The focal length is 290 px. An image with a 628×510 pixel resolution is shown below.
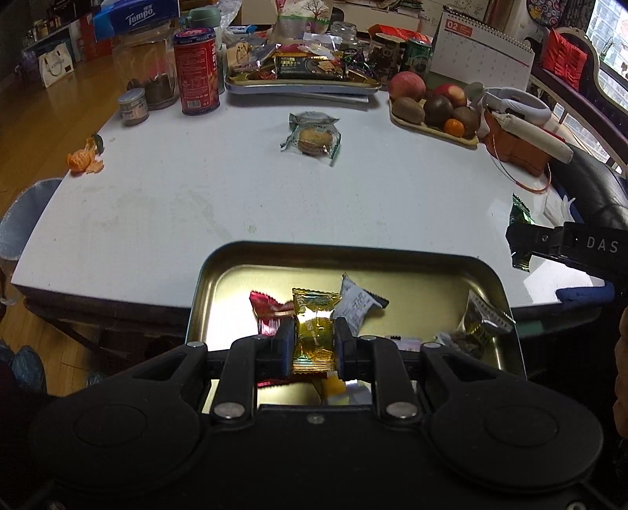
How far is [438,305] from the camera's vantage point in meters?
0.281

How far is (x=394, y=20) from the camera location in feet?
5.667

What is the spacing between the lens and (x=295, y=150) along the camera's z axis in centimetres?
40.9

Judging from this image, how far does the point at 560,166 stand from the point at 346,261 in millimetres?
609

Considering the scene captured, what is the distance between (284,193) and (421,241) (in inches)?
7.00

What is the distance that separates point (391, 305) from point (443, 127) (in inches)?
15.77

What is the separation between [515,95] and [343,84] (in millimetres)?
374

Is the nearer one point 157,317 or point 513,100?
point 157,317

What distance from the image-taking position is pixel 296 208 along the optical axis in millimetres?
344

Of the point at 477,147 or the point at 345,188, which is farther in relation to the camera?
the point at 477,147

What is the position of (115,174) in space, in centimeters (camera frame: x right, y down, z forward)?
(-30.5, -12.3, 35.4)

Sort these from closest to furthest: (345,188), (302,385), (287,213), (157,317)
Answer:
(302,385), (157,317), (287,213), (345,188)

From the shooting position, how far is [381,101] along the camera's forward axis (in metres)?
0.541

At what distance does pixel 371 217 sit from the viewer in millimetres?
349

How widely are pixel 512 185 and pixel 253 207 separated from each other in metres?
0.451

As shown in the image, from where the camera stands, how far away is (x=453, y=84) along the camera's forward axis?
1.603ft

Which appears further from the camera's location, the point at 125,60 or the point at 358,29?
the point at 358,29

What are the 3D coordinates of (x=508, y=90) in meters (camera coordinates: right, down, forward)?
(0.402, -0.349, 0.446)

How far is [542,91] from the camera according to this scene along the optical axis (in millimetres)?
1772

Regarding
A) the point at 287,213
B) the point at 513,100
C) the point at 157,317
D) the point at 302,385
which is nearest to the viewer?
the point at 302,385

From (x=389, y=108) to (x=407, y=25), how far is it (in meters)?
2.105

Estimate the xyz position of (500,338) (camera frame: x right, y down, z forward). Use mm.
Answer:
(190, 86, 253)

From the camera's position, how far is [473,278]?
0.292m
